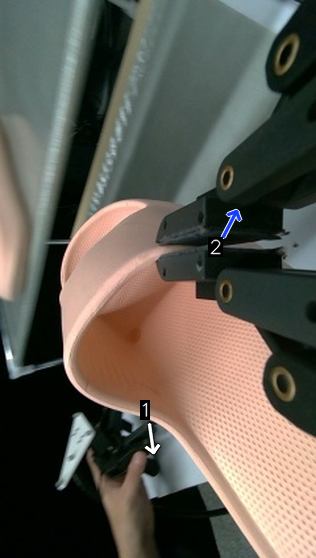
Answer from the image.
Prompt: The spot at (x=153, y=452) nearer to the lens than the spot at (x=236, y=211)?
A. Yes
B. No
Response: B.

